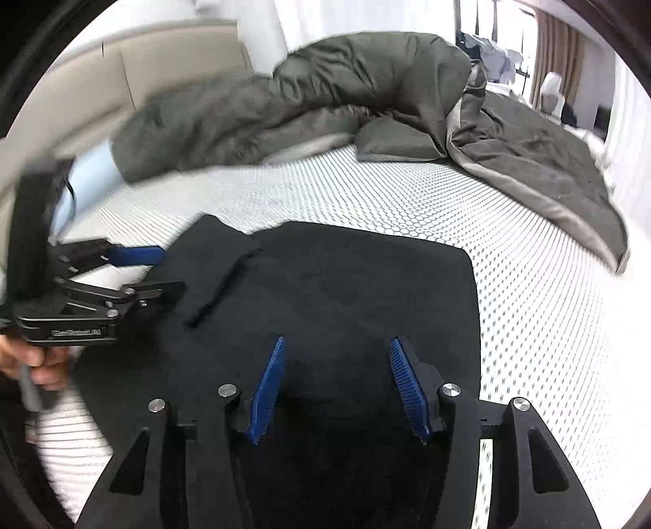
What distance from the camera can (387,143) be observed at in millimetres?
457

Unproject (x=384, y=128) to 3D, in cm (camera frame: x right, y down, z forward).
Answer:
(10.8, -32.6, 47.3)

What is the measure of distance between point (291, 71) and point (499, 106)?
553mm

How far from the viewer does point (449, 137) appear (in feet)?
1.31

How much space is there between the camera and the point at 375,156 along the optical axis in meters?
0.46

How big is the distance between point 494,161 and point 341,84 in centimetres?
37.3

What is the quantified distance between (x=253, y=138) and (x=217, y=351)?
1.443 feet

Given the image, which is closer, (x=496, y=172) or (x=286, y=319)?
(x=286, y=319)

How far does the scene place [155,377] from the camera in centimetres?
13.8

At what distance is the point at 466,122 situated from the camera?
37.4 centimetres

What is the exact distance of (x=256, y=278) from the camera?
19.5 centimetres

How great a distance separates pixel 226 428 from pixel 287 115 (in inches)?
21.77

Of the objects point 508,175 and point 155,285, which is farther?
point 508,175

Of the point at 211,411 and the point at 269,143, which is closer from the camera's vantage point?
the point at 211,411

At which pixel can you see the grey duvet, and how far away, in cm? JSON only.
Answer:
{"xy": [346, 94], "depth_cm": 47.2}

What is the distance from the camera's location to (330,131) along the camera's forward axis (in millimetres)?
475

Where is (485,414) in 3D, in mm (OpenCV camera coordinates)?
(49, 45, 62)

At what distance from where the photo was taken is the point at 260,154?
0.44m
